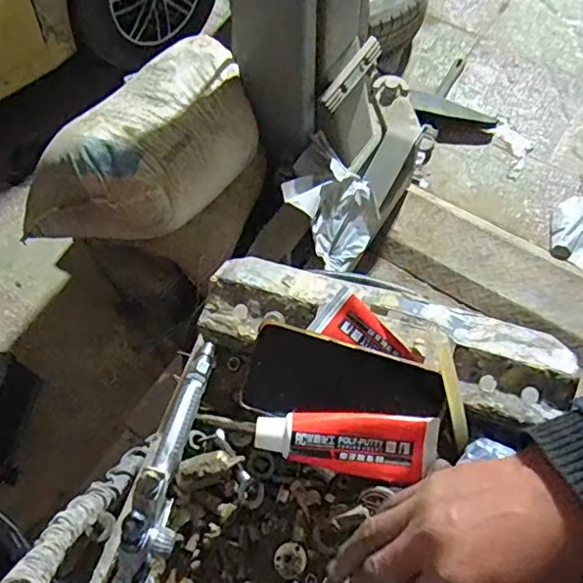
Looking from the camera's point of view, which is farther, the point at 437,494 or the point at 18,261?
the point at 18,261

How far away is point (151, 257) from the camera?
129.4cm

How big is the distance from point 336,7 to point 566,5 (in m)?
1.322

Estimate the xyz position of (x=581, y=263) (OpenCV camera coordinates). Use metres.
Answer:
(0.783, -0.075, 1.501)

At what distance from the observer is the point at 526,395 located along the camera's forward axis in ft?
1.478

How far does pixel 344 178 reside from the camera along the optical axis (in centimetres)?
134.5

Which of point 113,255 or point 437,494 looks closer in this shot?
point 437,494

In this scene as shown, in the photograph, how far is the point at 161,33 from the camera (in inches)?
73.34

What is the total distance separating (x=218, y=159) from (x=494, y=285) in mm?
796

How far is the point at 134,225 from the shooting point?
102.6cm

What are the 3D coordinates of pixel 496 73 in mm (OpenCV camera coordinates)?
(674, -715, 1826)

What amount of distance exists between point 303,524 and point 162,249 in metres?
0.913

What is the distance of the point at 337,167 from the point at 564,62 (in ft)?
3.361

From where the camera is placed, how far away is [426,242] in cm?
151.5

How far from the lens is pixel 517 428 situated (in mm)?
448

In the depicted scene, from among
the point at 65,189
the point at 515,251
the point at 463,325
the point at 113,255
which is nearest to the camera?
the point at 463,325

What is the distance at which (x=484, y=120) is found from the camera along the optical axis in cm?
171.5

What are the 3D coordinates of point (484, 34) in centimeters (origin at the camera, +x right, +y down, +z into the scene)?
(66.3, -88.1, 190.6)

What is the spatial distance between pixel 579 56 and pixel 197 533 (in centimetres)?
198.8

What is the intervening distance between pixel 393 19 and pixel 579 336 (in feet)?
3.521

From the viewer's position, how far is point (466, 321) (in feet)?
1.600

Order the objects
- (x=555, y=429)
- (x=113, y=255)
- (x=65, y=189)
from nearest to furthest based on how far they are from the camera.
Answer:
(x=555, y=429)
(x=65, y=189)
(x=113, y=255)
